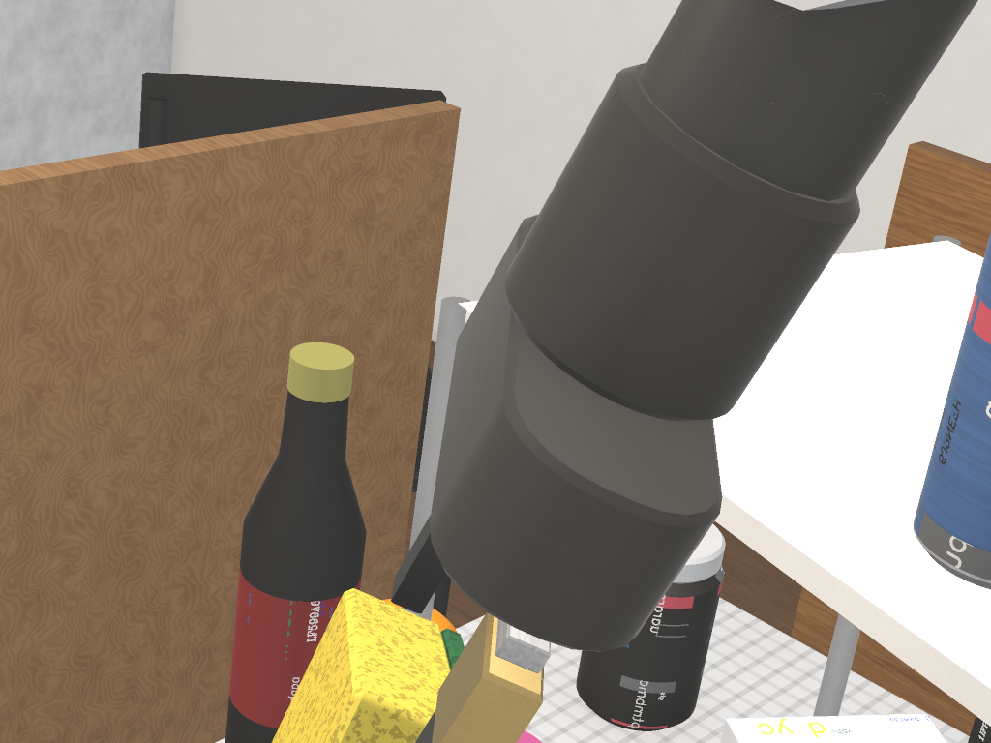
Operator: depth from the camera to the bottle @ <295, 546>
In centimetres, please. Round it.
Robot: 82 cm
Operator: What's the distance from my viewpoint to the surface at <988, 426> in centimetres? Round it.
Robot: 50 cm
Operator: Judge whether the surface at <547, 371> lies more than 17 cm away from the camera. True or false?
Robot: true
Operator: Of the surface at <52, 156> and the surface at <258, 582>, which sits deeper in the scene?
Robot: the surface at <52, 156>
